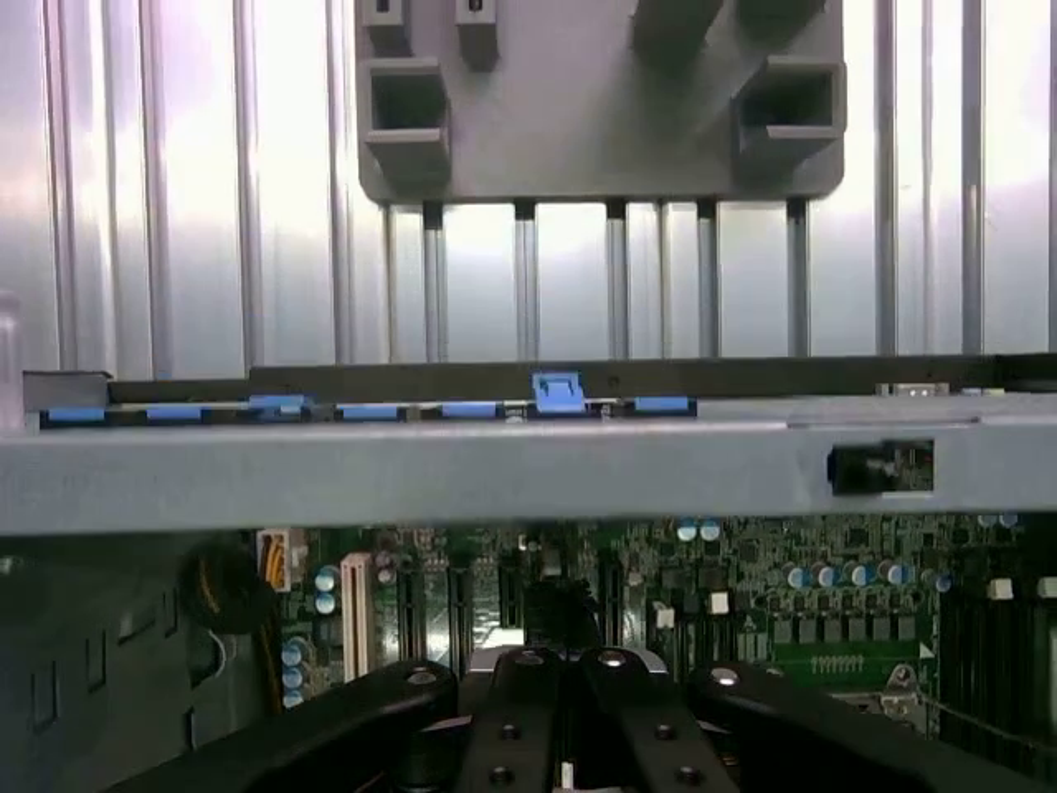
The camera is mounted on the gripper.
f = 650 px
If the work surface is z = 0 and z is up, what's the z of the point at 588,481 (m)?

0.169

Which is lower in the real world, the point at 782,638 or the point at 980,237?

point at 980,237

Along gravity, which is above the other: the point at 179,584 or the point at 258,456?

point at 258,456

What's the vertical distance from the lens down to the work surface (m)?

0.283

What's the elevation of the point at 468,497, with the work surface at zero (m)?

0.169

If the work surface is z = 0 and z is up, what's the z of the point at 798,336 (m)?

0.000

